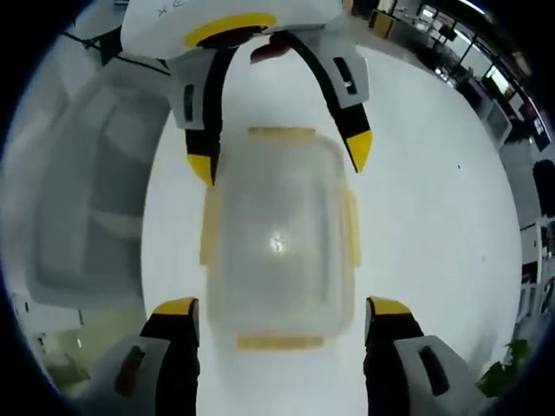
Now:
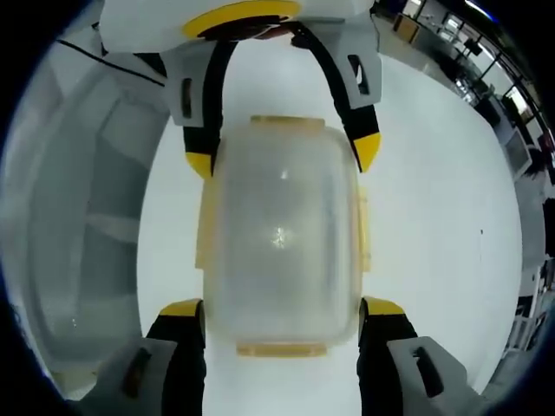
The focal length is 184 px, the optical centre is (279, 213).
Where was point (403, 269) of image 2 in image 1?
[382, 179]
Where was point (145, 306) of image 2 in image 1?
[149, 234]
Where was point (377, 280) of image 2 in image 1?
[359, 184]
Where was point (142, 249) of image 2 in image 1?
[154, 183]
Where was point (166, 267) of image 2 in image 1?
[174, 191]
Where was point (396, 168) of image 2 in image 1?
hidden
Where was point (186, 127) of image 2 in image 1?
on the gripper
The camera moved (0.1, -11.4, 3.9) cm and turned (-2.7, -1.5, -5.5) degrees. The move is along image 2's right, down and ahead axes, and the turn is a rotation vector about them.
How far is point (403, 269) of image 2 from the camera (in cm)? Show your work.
In image 1: (382, 179)
Lens distortion: too large to triangulate
Depth by eye ≈ 18.1 cm
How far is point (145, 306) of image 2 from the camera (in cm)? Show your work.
In image 1: (149, 234)
Lens distortion: too large to triangulate
Depth by eye ≈ 16.0 cm
